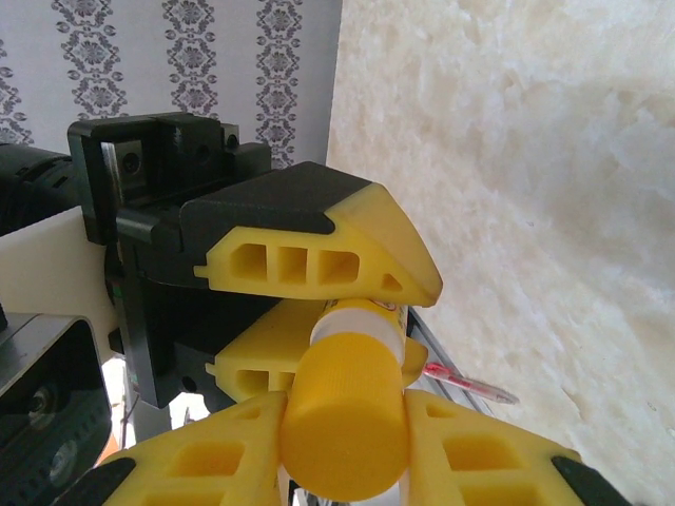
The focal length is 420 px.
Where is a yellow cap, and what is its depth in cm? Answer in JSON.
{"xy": [343, 438], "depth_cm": 7.5}
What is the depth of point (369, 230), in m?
0.107
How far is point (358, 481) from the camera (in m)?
0.077
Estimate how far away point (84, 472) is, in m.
0.103
